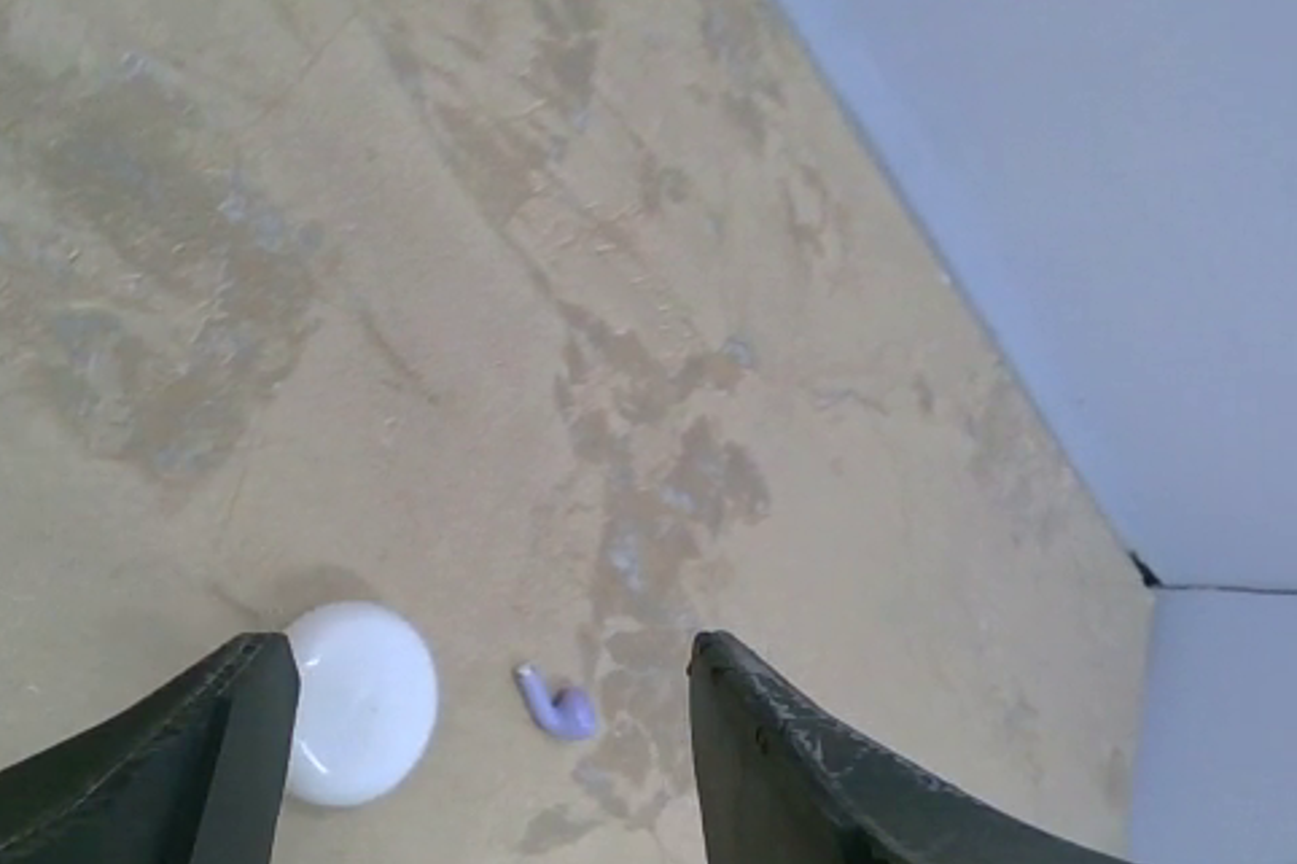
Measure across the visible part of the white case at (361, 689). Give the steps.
Physical span ≈ 4.9 cm
Opposite edges: (360, 601), (364, 803)
Span in pixels = sqrt((364 - 360)^2 + (803 - 601)^2) = 202 px
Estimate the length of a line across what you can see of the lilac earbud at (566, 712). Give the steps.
Physical span ≈ 2.6 cm
Opposite edges: (520, 693), (595, 724)
Span in pixels = sqrt((595 - 520)^2 + (724 - 693)^2) = 81 px
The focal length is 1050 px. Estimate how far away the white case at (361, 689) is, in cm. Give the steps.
Depth = focal length * physical span / span in pixels = 1050 * 4.9 / 202 = 25.5 cm
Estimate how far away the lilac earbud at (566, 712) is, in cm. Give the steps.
Depth = focal length * physical span / span in pixels = 1050 * 2.6 / 81 = 33.7 cm
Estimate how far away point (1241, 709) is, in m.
0.749
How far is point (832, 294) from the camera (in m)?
0.456
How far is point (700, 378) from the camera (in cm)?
38.5
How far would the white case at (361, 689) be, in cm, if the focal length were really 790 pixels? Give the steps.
Depth = focal length * physical span / span in pixels = 790 * 4.9 / 202 = 19.2 cm
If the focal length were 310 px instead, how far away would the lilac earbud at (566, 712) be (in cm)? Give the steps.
Depth = focal length * physical span / span in pixels = 310 * 2.6 / 81 = 10.0 cm
